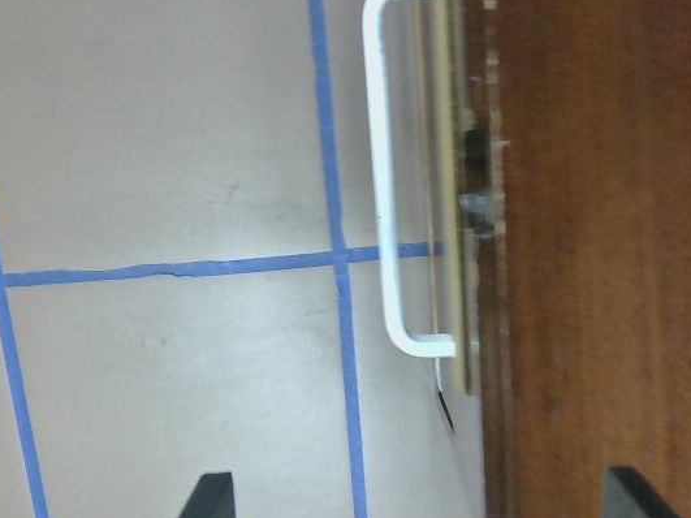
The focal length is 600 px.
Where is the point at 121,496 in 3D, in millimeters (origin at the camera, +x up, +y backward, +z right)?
(-181, -463, -170)

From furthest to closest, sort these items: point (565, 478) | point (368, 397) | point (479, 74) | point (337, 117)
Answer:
point (368, 397), point (337, 117), point (565, 478), point (479, 74)

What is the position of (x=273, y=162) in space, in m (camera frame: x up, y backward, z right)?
(0.067, -0.420, -0.049)

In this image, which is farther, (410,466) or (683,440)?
(410,466)

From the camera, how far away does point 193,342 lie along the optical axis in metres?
0.44

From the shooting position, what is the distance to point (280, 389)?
0.45 metres

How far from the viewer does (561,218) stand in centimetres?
21.4

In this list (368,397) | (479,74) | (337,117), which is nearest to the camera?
(479,74)

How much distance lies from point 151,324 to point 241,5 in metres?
0.23

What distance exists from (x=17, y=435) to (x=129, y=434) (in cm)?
8.2

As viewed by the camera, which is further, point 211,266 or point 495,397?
point 211,266

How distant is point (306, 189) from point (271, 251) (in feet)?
0.17

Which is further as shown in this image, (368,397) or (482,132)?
(368,397)

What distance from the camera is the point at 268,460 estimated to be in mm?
458

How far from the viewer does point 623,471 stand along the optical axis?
0.14 metres

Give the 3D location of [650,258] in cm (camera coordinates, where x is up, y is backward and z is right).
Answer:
(0.0, -21.7, 11.2)

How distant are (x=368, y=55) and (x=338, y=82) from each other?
0.15m

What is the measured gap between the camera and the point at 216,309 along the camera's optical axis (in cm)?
43.8

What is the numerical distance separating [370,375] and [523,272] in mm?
248

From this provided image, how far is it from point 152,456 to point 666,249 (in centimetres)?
38.7

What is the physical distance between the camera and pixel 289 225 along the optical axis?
0.43m

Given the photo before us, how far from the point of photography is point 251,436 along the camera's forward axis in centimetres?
45.5

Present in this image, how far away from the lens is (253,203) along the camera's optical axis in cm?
42.5
